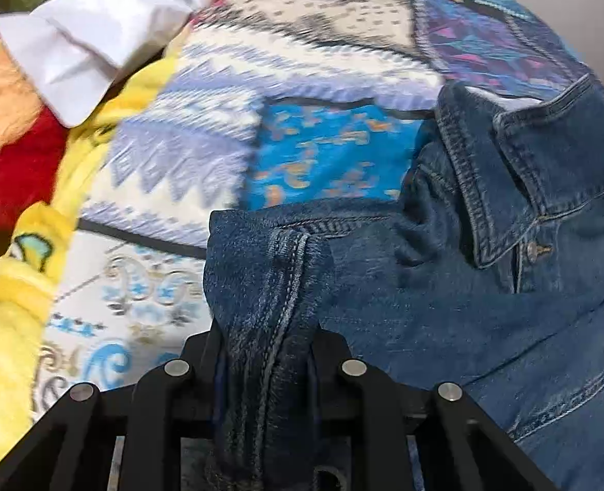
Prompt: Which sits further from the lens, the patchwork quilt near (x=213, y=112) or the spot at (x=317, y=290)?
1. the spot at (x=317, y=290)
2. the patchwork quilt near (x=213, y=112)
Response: 2. the patchwork quilt near (x=213, y=112)

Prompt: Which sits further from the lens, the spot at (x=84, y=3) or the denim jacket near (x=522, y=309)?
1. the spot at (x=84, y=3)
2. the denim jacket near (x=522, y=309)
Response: 1. the spot at (x=84, y=3)

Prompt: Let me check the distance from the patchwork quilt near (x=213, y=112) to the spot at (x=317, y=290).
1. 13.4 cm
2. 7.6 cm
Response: 1. 13.4 cm

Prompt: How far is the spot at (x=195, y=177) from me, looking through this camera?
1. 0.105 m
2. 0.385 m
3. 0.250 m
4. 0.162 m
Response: 4. 0.162 m

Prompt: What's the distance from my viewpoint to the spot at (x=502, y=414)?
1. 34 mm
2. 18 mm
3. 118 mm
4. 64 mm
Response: 3. 118 mm

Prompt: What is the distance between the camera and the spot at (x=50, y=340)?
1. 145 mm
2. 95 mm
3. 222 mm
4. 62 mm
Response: 2. 95 mm

